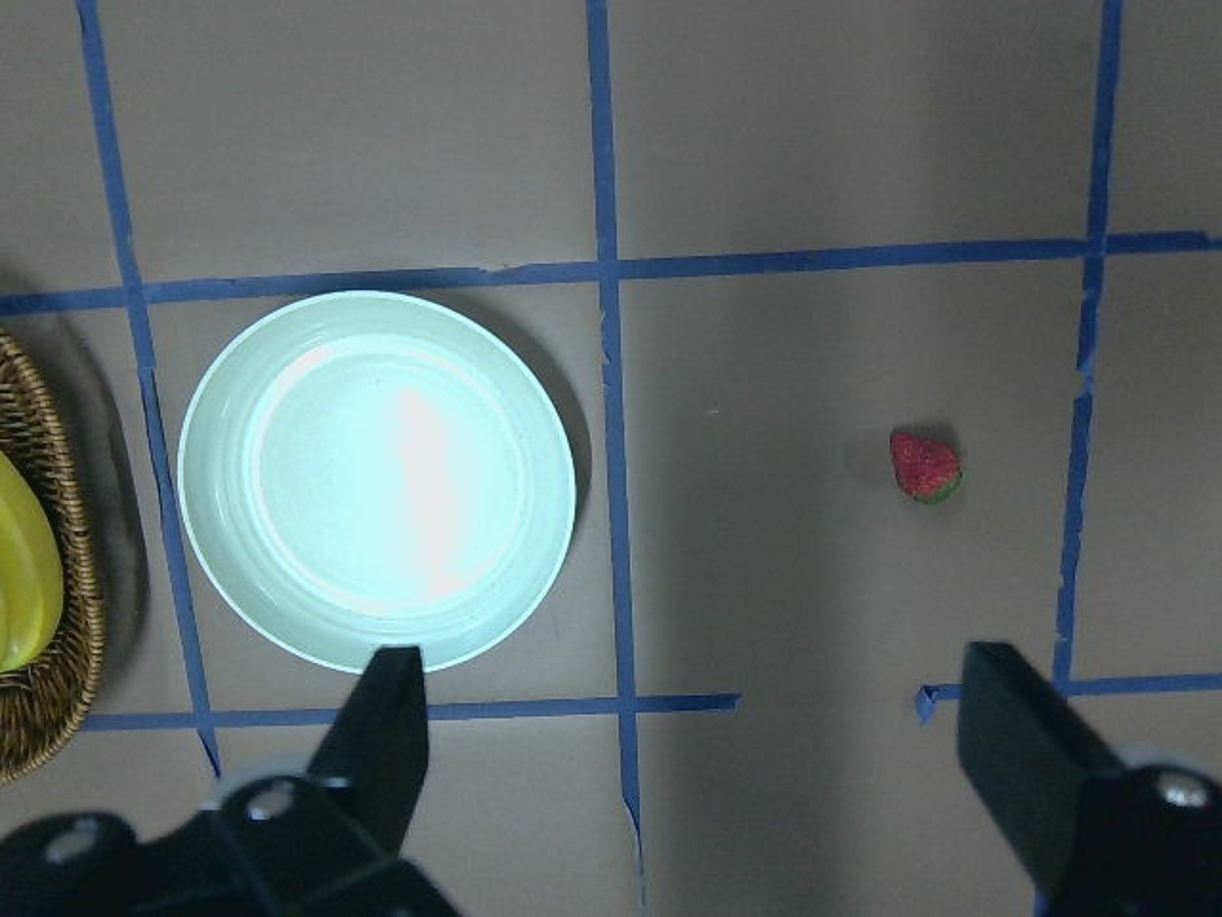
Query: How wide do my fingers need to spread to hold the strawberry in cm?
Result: 3.3 cm
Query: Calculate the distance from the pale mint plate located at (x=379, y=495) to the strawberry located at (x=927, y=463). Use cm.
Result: 27.6 cm
